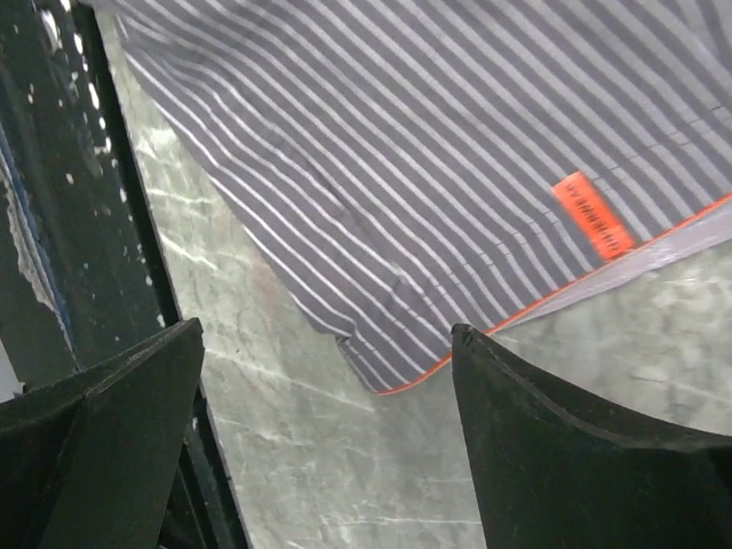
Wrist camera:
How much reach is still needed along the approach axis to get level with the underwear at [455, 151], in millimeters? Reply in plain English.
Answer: Looks like 61 millimeters.
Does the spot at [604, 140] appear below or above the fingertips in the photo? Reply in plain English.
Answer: The spot at [604, 140] appears above the fingertips in the photo.
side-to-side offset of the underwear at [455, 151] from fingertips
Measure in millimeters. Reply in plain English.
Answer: 45 millimeters right, more or less.
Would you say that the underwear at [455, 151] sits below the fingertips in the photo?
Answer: No.
